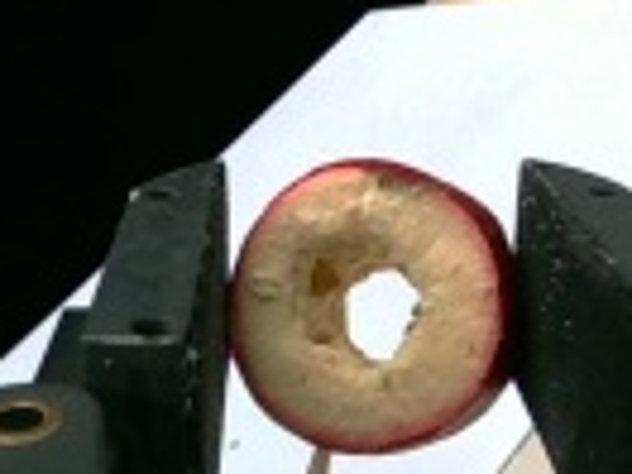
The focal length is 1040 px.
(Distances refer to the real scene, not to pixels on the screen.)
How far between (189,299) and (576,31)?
440 mm

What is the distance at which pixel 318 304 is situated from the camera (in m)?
0.087

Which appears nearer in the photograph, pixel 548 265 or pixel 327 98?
pixel 548 265

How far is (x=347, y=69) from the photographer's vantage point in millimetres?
604

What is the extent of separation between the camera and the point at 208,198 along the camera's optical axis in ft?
0.321

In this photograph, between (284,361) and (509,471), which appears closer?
(284,361)

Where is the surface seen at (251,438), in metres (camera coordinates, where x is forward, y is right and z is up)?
(0.372, -0.023, -0.071)

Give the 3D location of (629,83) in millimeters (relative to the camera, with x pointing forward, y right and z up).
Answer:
(420, 126, 62)

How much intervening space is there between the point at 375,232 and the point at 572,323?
1.7cm

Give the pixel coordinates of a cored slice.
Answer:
(371, 304)

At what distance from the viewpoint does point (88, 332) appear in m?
0.073

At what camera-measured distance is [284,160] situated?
0.546 metres

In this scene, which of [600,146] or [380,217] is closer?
[380,217]

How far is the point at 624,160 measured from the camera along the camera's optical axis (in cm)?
38.0

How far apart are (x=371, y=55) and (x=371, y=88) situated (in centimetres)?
4.7

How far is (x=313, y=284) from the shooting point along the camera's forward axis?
3.42 inches

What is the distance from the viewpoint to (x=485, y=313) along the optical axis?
0.282ft

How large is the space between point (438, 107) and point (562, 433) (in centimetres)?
41.8
